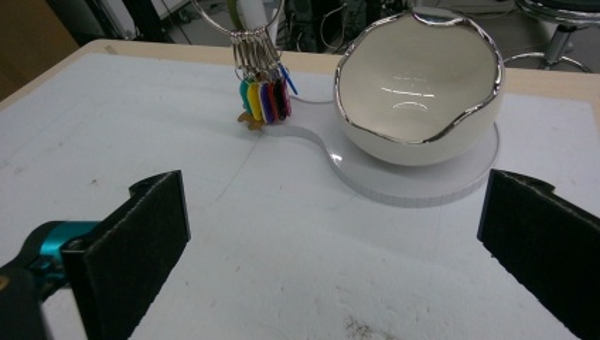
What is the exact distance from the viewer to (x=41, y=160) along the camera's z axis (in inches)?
15.73

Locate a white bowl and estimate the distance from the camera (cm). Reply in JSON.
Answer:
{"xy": [419, 91], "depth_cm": 29.6}

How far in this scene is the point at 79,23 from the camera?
6.589 feet

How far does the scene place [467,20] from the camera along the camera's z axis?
9.08 inches

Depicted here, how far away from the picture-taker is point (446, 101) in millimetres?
281

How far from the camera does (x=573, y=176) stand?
26.3 cm

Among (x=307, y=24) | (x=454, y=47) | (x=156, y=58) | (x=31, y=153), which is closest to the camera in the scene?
(x=454, y=47)

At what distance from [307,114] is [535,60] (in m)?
1.34

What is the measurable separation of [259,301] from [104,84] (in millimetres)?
463

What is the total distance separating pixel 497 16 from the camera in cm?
161.9

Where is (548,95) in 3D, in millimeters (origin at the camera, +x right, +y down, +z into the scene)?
(275, -82, 338)

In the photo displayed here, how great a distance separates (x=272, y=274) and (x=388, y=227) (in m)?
0.10

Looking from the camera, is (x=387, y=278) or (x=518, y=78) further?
(x=518, y=78)

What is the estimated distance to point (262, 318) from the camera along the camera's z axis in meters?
0.23

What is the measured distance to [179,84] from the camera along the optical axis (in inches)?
18.29

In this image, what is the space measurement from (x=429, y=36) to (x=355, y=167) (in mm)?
128

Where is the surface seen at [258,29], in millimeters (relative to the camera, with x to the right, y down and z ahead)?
(-38, -127, 278)

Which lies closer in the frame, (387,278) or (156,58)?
(387,278)
